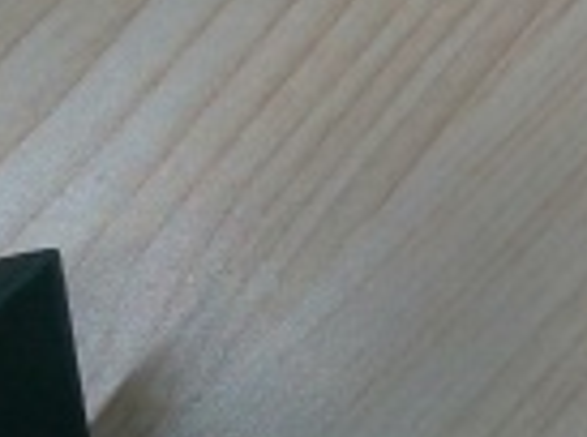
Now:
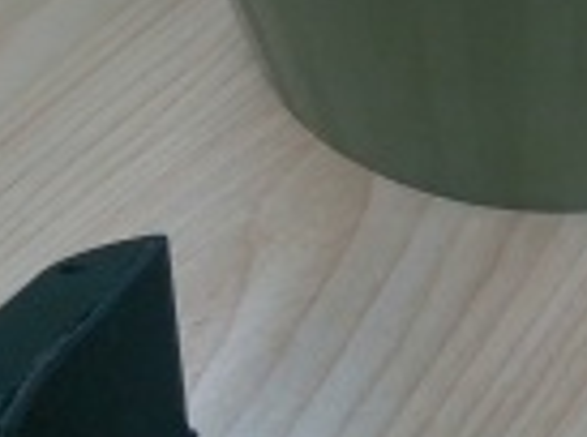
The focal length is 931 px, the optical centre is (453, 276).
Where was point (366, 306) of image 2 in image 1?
out of view
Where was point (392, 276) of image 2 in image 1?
out of view
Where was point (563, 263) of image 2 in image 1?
out of view
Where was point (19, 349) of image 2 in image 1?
on the gripper
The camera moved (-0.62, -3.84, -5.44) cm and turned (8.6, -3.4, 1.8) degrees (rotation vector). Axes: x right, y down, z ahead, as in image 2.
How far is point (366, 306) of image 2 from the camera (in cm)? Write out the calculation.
Match in image 1: out of view, so can't triangulate
Depth ≈ 18.9 cm
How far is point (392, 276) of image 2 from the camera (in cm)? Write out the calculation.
Match in image 1: out of view, so can't triangulate
Depth ≈ 19.3 cm
